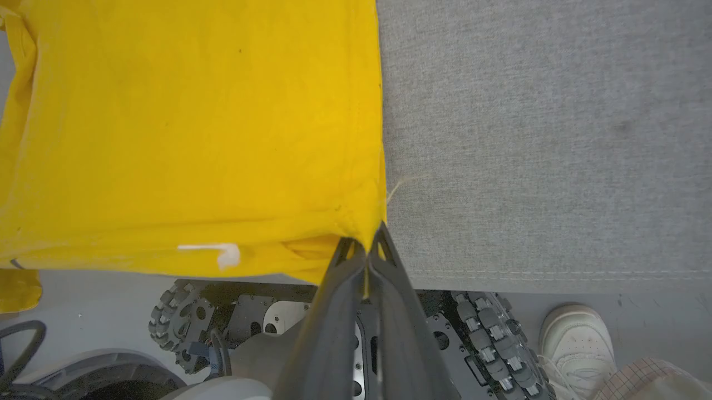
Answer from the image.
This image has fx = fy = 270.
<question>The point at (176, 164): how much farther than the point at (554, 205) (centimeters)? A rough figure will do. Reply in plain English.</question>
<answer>Around 5 centimetres, I think.</answer>
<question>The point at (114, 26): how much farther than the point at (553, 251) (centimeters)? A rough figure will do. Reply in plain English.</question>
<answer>Around 4 centimetres, I think.</answer>
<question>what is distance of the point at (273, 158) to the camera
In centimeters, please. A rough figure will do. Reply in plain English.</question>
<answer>Maybe 17 centimetres.</answer>
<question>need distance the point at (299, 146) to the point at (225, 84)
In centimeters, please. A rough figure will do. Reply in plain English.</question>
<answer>Approximately 6 centimetres.</answer>
